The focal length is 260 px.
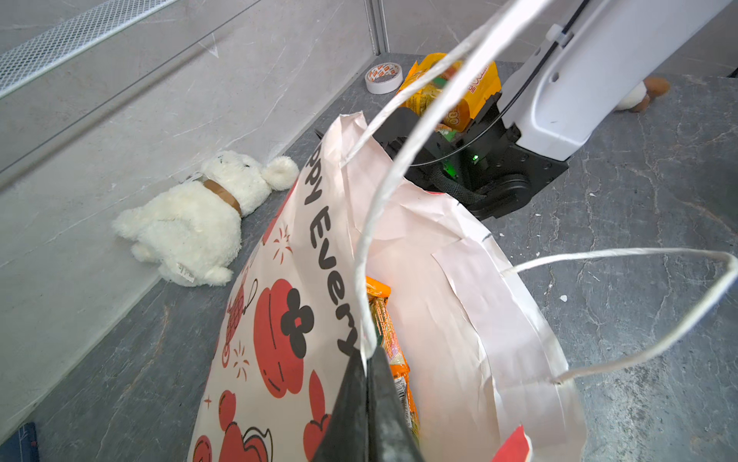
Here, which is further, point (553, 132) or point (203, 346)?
point (203, 346)

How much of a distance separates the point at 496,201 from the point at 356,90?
540 mm

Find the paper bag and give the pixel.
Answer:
[280,320]

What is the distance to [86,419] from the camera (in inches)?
13.81

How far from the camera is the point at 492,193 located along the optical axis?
0.227 meters

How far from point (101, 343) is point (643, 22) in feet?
2.291

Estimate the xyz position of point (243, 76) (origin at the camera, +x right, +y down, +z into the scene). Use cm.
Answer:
(-24.1, -25.5, 49.7)

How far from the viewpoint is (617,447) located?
0.228m

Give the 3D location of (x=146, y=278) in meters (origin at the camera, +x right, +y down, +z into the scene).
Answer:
(-0.395, 0.099, 0.456)

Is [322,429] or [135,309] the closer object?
[322,429]

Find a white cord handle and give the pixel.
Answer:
(360, 280)

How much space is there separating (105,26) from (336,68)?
480 mm

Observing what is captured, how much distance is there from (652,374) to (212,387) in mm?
387

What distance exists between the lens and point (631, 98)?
410 mm

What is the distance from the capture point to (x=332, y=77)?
2.211 ft

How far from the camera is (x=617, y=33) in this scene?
14.9 cm

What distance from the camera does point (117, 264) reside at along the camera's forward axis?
16.80 inches

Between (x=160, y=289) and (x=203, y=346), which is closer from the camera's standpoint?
(x=203, y=346)

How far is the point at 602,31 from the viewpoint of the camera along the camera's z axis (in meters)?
0.151
